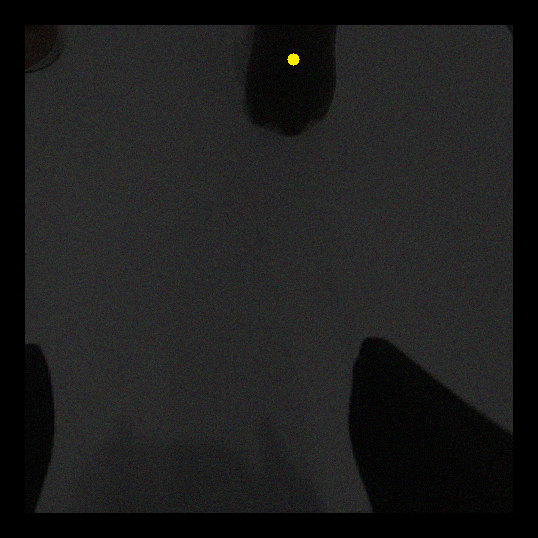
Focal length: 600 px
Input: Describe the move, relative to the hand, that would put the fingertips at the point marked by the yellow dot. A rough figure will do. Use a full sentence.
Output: In the tool frame, the point marked by the yellow dot is offset from the fingertips by 6cm right, 4cm up and 27cm forward.
